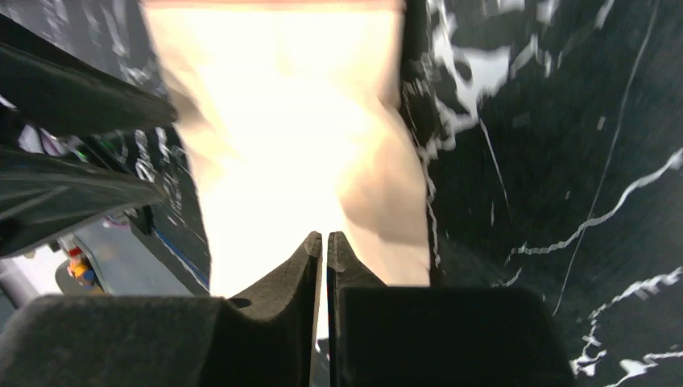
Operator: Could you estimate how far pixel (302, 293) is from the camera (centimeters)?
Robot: The camera is 9.2cm from pixel (302, 293).
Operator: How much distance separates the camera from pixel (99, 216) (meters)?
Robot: About 0.174m.
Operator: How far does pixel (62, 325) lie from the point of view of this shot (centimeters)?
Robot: 3.2cm from the camera.
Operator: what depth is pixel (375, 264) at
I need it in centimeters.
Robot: 17.2cm or so.
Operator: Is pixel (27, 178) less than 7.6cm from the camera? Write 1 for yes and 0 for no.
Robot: 0
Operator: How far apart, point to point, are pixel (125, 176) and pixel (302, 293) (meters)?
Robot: My estimate is 0.133m.
